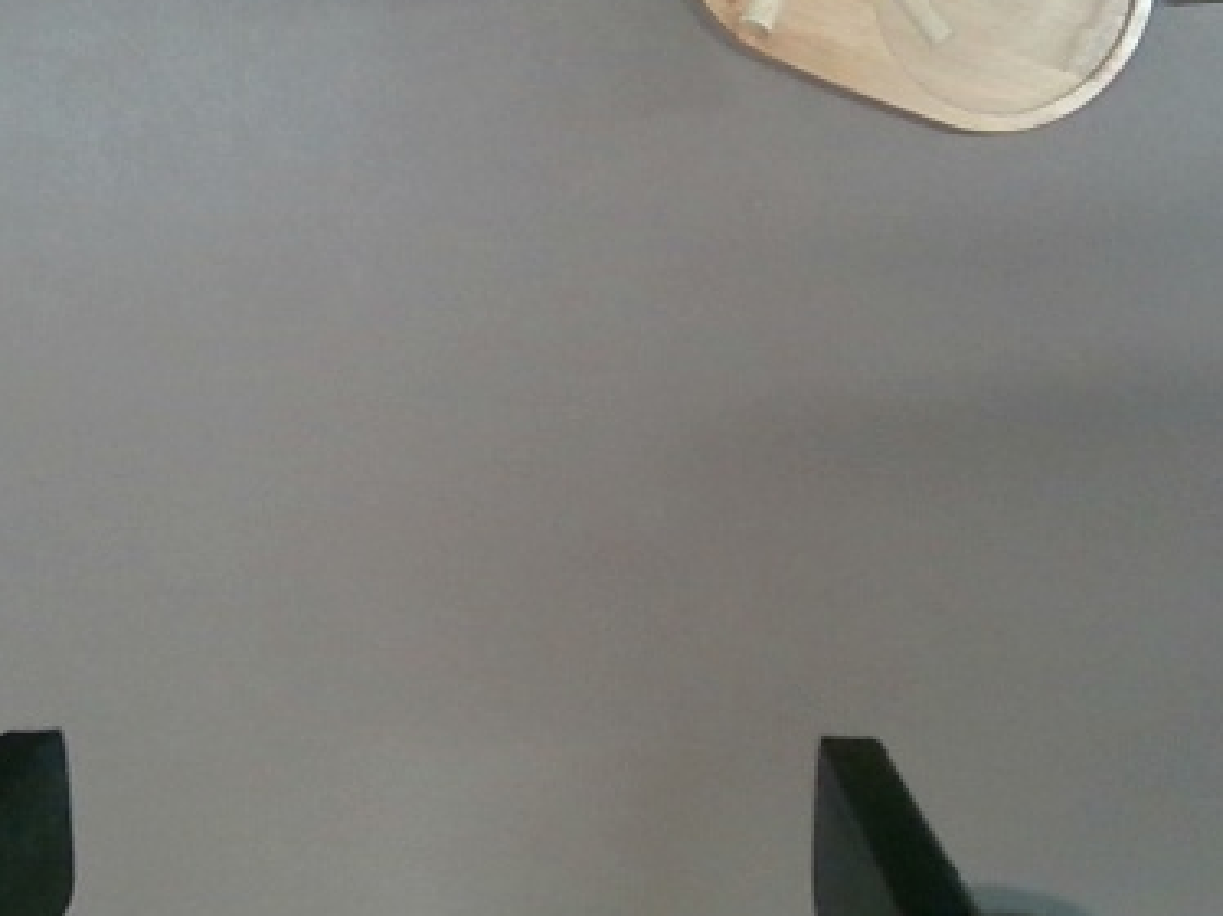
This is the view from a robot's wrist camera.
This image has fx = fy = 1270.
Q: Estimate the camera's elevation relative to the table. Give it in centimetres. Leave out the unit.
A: 61.1
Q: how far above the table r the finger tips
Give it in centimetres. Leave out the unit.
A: 45.9
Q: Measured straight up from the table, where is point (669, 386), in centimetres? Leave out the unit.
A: 0.0
